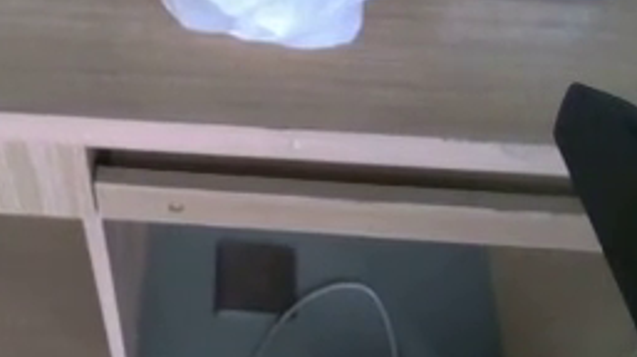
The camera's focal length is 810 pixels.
Which object, the point at (x=11, y=286) or the point at (x=325, y=328), has more distance to the camera? point at (x=325, y=328)
What's the distance to the point at (x=524, y=224) from the camera position? [cm] 59.2
Distance from the point at (x=524, y=224) to the point at (x=11, y=286)? [cm] 65.4
How far from the camera would you say the point at (x=591, y=26) is? [cm] 53.2
What's the z-distance of the point at (x=162, y=55) from the camera? [cm] 46.2
